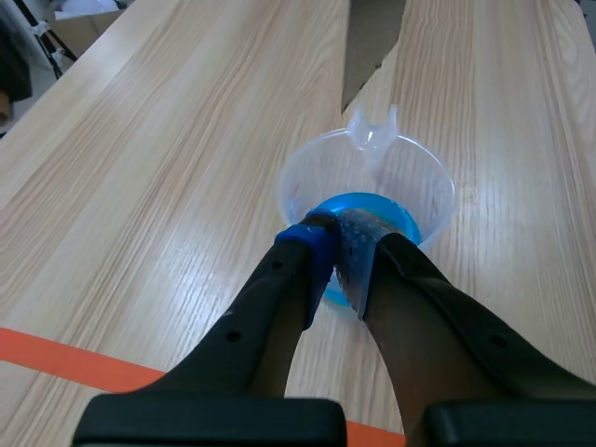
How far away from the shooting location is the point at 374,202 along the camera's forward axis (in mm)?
250

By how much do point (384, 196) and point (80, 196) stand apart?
269 millimetres

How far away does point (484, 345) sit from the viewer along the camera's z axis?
62 mm

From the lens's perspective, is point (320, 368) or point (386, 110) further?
point (386, 110)

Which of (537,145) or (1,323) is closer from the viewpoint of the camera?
(1,323)

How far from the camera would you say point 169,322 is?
0.253m

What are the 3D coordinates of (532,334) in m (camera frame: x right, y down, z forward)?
(0.144, 0.065, 0.226)

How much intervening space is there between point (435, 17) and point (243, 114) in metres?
0.276

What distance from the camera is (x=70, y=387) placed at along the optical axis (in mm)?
233

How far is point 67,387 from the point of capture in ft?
0.766

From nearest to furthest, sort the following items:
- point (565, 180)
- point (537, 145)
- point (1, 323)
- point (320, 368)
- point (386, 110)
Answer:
point (320, 368) < point (1, 323) < point (565, 180) < point (537, 145) < point (386, 110)

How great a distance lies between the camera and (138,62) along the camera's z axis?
451mm

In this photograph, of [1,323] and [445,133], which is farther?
[445,133]

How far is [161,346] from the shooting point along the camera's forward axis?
0.244 m

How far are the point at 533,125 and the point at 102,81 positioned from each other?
467mm

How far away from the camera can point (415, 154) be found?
21.2cm

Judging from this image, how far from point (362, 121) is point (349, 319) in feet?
0.419

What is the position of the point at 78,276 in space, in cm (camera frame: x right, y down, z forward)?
(-17.2, 3.6, 28.1)

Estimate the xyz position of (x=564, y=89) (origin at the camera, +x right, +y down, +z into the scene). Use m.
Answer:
(0.255, -0.136, 0.351)

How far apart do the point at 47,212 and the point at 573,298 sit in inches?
16.41

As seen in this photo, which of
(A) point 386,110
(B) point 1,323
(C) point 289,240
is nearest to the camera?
(C) point 289,240

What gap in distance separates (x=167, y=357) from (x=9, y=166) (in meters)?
0.279

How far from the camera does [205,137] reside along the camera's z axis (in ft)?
1.179
